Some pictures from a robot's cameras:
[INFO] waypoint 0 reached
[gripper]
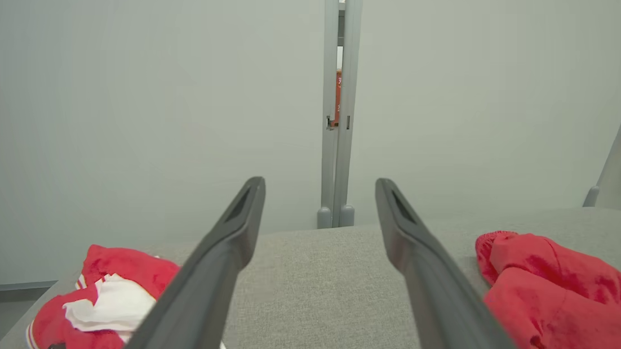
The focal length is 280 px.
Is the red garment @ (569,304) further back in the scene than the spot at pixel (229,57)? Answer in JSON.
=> {"value": false}
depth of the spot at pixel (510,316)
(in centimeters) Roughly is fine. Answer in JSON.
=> {"value_cm": 22}
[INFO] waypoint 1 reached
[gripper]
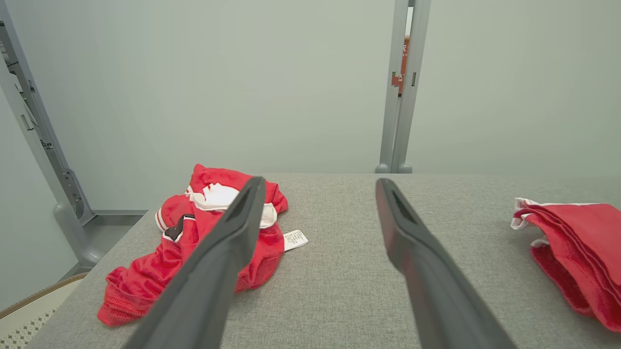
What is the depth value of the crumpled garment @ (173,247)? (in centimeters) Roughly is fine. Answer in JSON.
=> {"value_cm": 28}
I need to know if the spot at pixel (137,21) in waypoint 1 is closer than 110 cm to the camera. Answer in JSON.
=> {"value": true}
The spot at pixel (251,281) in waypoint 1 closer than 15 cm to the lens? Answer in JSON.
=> {"value": false}
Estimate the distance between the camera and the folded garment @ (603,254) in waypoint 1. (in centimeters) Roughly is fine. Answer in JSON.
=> {"value_cm": 23}
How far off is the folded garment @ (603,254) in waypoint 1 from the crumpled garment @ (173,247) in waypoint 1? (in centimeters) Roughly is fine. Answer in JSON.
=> {"value_cm": 40}
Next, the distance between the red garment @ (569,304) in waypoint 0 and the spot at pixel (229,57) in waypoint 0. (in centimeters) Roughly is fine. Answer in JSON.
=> {"value_cm": 66}
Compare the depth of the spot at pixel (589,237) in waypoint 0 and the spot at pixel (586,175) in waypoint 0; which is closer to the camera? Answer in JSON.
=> {"value": "spot at pixel (589,237) in waypoint 0"}
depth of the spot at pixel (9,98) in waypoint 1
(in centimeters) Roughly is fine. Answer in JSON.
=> {"value_cm": 52}
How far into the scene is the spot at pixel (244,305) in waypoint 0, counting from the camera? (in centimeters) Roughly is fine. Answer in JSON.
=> {"value_cm": 31}
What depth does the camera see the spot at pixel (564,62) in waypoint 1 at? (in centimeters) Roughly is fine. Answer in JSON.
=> {"value_cm": 66}
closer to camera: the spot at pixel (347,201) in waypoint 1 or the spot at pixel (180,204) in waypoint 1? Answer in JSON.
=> {"value": "spot at pixel (180,204) in waypoint 1"}
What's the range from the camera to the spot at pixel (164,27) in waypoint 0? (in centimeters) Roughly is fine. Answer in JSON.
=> {"value_cm": 55}
